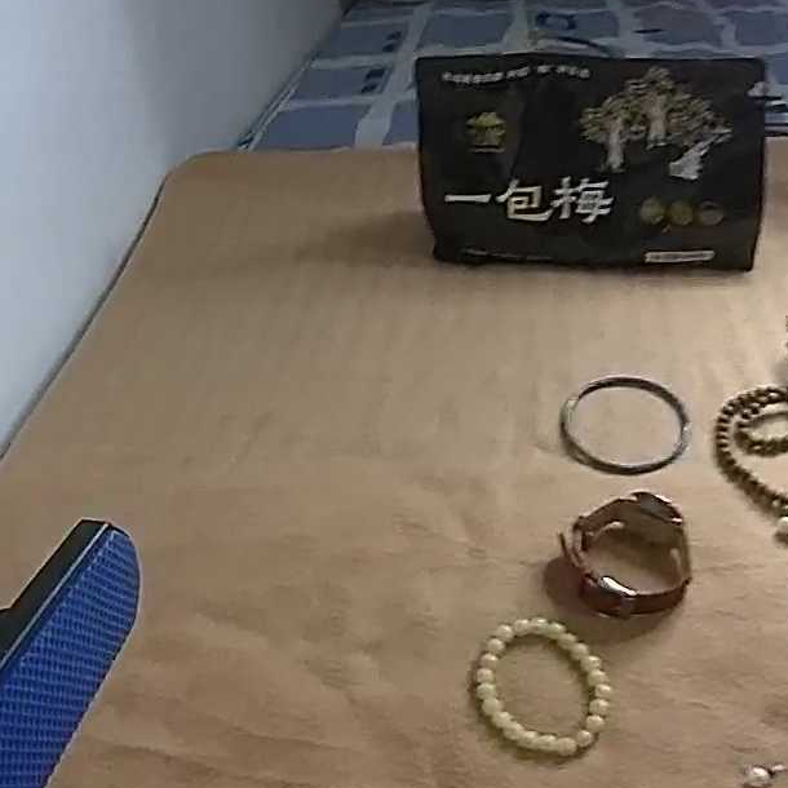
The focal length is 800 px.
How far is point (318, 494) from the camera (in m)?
0.407
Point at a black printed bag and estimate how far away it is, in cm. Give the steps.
Location: (591, 165)
Opposite edges: (418, 156), (765, 165)
Apparent size = √((765 - 418)² + (165 - 156)²) = 347 px
True size ≈ 23.6 cm
Distance = focal length · true size / apparent size = 800 · 23.6 / 347 = 54.4 cm
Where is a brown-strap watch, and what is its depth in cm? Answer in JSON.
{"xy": [625, 557], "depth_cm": 36.0}
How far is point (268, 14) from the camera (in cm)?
93.9
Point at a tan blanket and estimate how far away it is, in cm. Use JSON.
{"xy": [262, 463], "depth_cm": 42.7}
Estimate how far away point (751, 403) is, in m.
0.425
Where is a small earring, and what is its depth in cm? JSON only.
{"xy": [758, 778], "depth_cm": 25.9}
